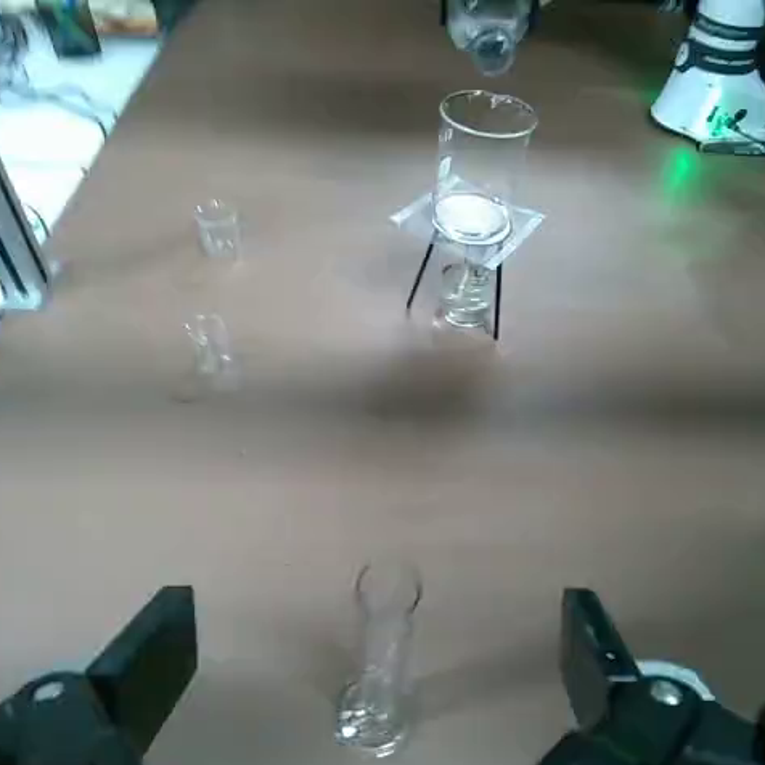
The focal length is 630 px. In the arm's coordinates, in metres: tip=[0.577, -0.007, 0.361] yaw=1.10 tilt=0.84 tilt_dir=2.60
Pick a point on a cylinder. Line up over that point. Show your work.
Cylinder: at (381, 675)
Where the gripper would land: below the picture
Gap right in the picture ≈ 0.001 m
Gap up in the picture ≈ 0.082 m
Picture right, in the arm's axes = (cos(yaw), sin(yaw)) = (cos(1.10), sin(1.10)) = (0.454, 0.891)
Picture up, in the arm's axes = (-sin(yaw), cos(yaw)) = (-0.891, 0.454)
Move = gap right × picture right + gap up × picture up = 0.001 × (0.454, 0.891) + 0.082 × (-0.891, 0.454) = (-0.073, 0.038) m
New position = tip + move = (0.577, -0.007) + (-0.073, 0.038) = (0.504, 0.031) m
Distance to move = √((-0.073)² + 0.038²) = 0.082 m
Lined up before moving (within 0.02 m)? 0.082 ≥ 0.02, so no
